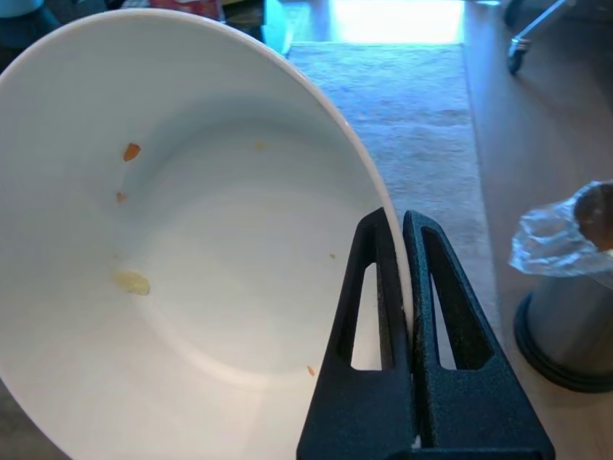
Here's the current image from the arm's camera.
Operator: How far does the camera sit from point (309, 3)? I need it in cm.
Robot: Approximately 200cm.
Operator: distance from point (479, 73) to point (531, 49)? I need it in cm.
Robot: Approximately 26cm.
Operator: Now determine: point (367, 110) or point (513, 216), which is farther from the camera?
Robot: Point (367, 110).
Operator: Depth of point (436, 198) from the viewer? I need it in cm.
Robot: Approximately 112cm.
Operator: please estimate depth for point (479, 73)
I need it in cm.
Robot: Approximately 150cm.
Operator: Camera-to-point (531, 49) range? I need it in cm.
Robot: Approximately 158cm.
